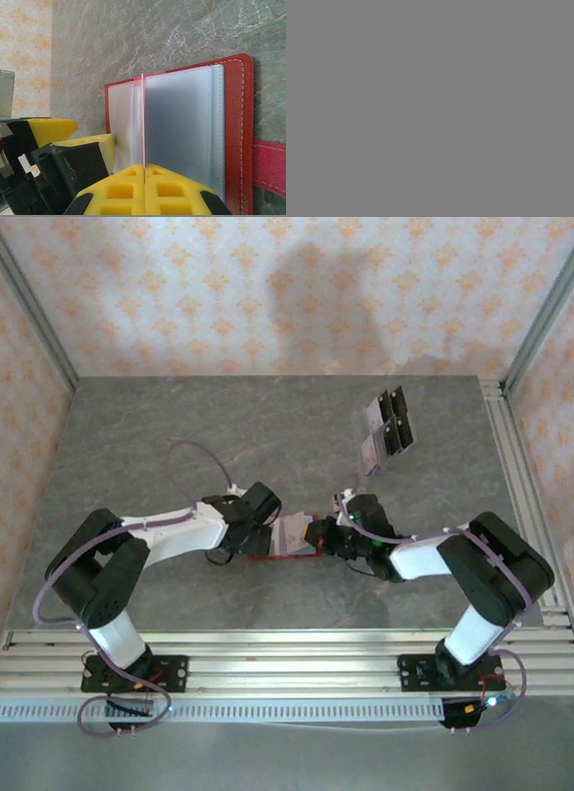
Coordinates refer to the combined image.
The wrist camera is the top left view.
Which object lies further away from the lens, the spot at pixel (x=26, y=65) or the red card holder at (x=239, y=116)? The spot at pixel (x=26, y=65) is farther.
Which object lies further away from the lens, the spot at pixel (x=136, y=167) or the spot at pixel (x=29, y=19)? The spot at pixel (x=29, y=19) is farther.
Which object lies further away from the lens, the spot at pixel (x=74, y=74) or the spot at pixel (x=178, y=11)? The spot at pixel (x=74, y=74) is farther.
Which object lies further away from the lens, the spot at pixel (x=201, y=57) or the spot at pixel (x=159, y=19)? The spot at pixel (x=159, y=19) is farther.
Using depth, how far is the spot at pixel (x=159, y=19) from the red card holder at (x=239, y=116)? About 9.9 centimeters, straight-line.
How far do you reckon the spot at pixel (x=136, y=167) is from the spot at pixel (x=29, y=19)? ~70.6 centimeters
